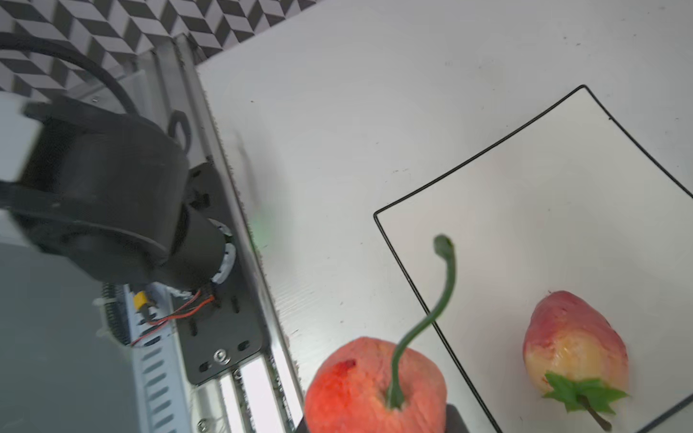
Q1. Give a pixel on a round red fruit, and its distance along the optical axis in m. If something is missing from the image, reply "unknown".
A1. (374, 413), 0.067 m

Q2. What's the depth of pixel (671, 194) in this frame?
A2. 0.252 m.

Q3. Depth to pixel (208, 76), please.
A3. 0.418 m.

